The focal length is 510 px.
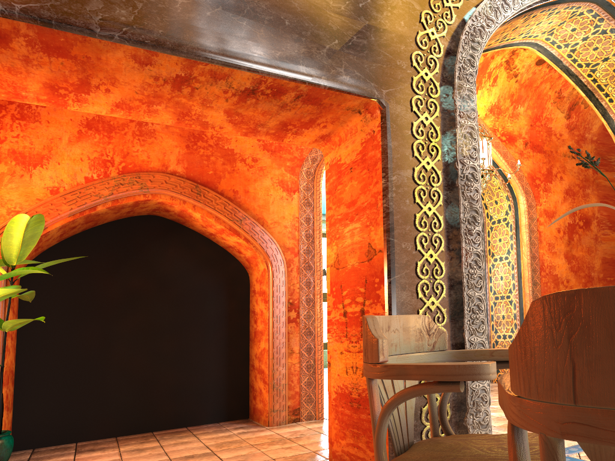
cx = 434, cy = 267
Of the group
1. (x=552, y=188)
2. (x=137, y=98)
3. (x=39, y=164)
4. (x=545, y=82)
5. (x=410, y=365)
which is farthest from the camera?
(x=552, y=188)

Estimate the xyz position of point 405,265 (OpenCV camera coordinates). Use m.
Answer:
(-0.18, -0.01, 3.59)

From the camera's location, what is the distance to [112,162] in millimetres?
5453

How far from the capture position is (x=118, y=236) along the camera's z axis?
20.1ft

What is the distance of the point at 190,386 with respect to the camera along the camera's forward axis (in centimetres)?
636

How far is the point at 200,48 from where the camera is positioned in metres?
2.98

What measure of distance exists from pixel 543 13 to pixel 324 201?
9.21 metres

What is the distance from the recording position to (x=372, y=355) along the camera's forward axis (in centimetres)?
171

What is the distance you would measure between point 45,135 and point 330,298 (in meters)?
3.54

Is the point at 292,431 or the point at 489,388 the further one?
the point at 292,431

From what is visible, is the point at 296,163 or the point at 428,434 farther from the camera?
the point at 296,163

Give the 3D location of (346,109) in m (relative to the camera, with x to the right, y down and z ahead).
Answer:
(-0.64, -1.16, 3.75)

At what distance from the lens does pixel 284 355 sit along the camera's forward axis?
6216mm

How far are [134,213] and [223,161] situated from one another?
1.21 meters

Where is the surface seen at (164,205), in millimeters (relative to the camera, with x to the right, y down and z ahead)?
(-3072, -708, 5885)

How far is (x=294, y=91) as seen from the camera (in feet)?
11.2

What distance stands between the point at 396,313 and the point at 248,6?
2.16 m

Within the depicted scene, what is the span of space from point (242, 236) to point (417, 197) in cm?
325

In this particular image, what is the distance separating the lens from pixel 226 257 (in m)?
6.77

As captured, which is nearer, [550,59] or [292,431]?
[292,431]

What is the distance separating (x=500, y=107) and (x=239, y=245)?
476 centimetres

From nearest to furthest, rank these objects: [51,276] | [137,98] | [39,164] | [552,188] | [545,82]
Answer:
[137,98], [39,164], [51,276], [545,82], [552,188]

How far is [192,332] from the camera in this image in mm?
6441
